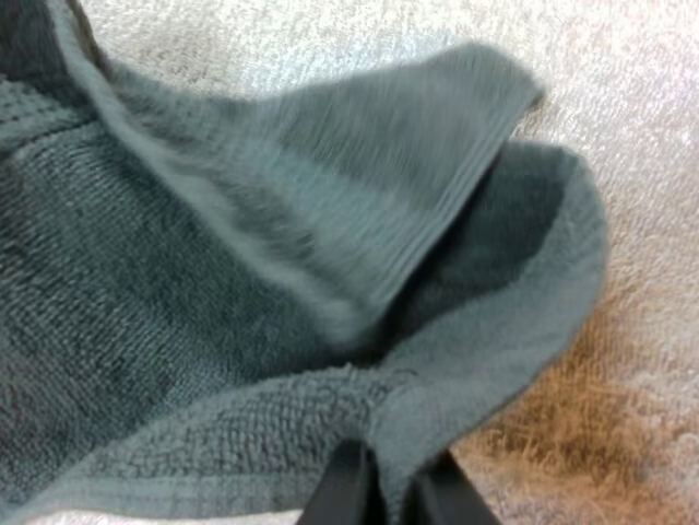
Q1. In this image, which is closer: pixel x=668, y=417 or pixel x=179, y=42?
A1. Pixel x=668, y=417.

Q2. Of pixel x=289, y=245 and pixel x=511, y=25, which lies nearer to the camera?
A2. Pixel x=289, y=245.

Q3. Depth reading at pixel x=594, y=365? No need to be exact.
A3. 0.27 m.

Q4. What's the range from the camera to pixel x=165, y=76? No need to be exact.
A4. 0.31 m.

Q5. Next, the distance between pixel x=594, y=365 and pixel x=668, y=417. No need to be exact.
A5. 0.03 m.

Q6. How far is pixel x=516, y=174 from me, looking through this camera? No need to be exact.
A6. 0.19 m.

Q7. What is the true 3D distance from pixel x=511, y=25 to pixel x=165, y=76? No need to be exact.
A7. 0.16 m.

